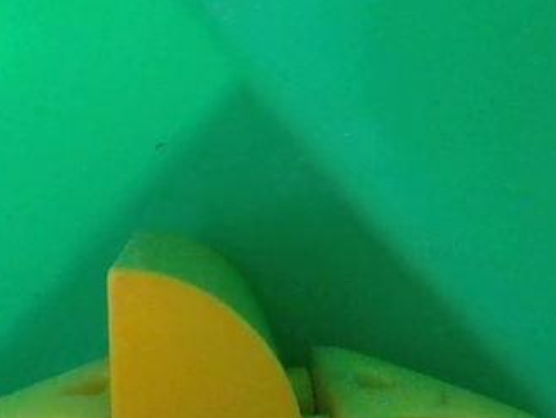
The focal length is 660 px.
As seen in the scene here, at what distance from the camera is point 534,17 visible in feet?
0.289

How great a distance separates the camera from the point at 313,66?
0.098 m

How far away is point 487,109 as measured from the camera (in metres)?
0.091

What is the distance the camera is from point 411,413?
0.076m

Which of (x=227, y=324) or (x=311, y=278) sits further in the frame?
(x=311, y=278)

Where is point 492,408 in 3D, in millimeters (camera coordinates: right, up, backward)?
(23, -22, -77)

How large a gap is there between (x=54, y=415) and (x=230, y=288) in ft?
0.080

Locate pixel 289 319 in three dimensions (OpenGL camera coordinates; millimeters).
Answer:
(1, -16, -99)

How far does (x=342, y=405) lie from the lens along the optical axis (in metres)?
0.077

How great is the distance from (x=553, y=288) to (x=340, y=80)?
40 mm

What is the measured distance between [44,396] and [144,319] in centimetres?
1.8

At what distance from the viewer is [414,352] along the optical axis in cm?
9.6

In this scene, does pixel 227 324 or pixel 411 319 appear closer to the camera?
pixel 227 324

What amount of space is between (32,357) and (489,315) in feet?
0.219

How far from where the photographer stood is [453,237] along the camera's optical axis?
0.094 m

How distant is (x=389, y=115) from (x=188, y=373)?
0.047 m

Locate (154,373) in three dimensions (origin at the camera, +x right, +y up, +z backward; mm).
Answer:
(-13, -17, -70)

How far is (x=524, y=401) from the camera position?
92mm

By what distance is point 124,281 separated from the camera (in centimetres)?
6.9

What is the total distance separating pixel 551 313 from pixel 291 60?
0.164 feet
